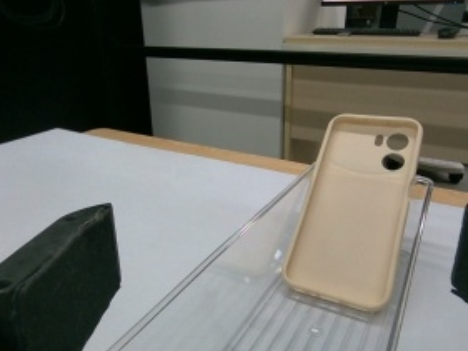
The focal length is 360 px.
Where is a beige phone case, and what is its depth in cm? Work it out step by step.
Position in the image: (342, 257)
Edges: (309, 193), (405, 219)
Size in the image = √((405 − 309)² + (219 − 193)²) = 99 px
Actual size ≈ 7.9 cm
Distance = focal length × actual size / size in the image = 360 × 7.9 / 99 = 28.7 cm
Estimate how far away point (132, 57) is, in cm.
156.1
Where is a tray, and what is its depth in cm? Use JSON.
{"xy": [237, 335], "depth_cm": 23.6}
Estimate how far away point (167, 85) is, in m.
1.840
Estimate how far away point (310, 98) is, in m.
1.523
